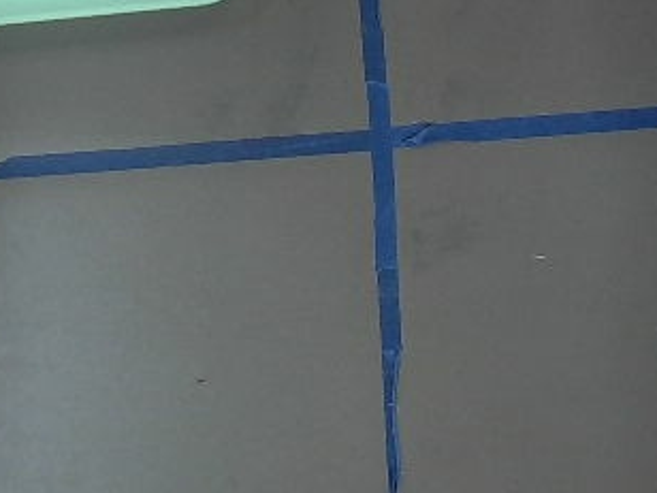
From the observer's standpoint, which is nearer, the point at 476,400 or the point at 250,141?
the point at 250,141

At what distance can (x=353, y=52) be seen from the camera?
1.494ft

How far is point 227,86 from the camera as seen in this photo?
454mm

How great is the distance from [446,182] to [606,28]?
0.102 meters

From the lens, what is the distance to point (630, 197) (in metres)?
0.478

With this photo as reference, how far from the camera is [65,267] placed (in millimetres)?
463

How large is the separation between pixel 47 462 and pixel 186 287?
11.0 centimetres

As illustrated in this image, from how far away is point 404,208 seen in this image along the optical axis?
47.0 centimetres

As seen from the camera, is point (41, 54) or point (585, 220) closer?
point (41, 54)

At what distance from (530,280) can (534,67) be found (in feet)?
0.333

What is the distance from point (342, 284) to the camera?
18.68 inches

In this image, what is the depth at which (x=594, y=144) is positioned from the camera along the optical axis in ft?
1.548

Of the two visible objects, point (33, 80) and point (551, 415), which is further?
point (551, 415)

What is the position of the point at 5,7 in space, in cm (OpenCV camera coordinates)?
(-14.6, -10.8, 43.7)

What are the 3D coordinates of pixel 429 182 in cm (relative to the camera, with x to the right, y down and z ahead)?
(4.8, -3.0, 46.9)

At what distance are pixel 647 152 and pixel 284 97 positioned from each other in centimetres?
17.4

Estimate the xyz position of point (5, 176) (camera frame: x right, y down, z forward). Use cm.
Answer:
(-15.0, -3.3, 45.3)

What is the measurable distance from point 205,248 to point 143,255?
29 mm

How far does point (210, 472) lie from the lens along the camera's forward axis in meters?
0.486

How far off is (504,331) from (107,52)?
0.230m

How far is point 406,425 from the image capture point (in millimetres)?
489
